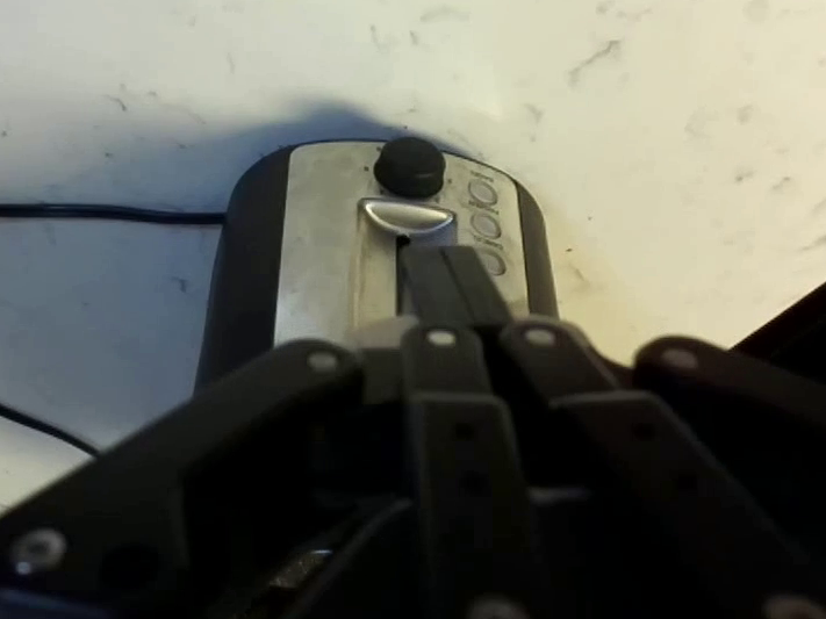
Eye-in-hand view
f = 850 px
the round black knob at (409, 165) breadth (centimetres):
2.8
